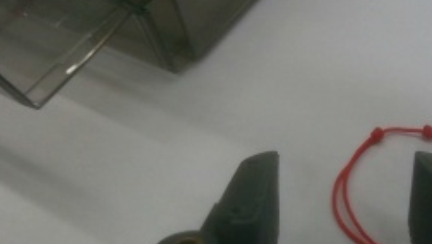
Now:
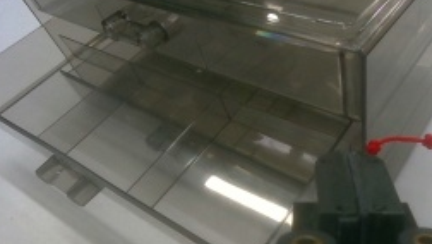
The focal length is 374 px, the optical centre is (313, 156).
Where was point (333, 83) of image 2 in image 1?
out of view
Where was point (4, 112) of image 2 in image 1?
out of view
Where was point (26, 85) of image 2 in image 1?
out of view
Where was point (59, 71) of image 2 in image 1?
out of view
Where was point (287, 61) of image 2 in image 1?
out of view
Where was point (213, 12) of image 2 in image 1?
out of view
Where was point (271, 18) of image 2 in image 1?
out of view
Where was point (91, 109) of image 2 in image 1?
out of view
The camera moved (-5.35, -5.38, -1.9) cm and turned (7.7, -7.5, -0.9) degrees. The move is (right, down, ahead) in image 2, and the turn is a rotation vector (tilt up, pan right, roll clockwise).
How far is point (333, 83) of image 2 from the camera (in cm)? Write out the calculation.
Match in image 1: out of view, so can't triangulate
Depth ≈ 12.8 cm
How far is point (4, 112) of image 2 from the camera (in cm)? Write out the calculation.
Match in image 1: out of view, so can't triangulate
Depth ≈ 22.7 cm
